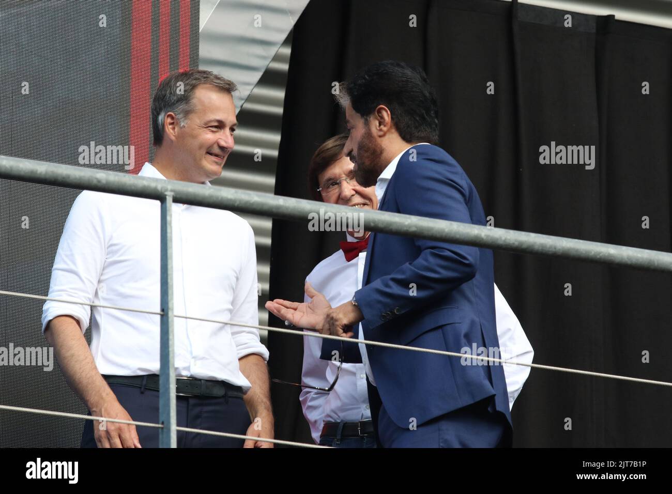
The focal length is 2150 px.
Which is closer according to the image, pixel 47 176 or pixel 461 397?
pixel 47 176

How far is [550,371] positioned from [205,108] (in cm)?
374

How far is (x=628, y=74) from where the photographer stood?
9.77 meters

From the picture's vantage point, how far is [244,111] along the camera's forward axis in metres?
8.56

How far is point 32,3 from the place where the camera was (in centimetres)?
652

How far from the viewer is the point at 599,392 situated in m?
9.24

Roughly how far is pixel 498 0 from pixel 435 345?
5.17m

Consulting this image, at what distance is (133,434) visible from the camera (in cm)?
474

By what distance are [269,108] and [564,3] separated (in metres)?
1.64

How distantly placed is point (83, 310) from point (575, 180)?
4.65 meters

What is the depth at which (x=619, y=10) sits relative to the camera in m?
9.64

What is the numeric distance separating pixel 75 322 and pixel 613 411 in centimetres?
498

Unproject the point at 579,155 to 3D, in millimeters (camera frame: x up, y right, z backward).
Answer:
(399, 1066, -9391)

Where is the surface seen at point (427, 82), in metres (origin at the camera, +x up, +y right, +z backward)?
(0.40, 0.22, -5.26)

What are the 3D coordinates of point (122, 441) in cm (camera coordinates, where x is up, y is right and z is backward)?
(-43, -47, -472)

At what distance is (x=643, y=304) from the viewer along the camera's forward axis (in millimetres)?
9672

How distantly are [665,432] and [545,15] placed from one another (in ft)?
6.35

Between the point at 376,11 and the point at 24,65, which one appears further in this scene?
the point at 376,11

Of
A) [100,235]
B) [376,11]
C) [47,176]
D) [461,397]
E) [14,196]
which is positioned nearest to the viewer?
[47,176]

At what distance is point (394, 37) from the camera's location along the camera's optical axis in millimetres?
8844

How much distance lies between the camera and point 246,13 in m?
7.17

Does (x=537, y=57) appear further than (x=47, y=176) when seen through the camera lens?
Yes

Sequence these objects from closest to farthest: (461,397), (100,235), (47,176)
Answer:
(47,176), (461,397), (100,235)
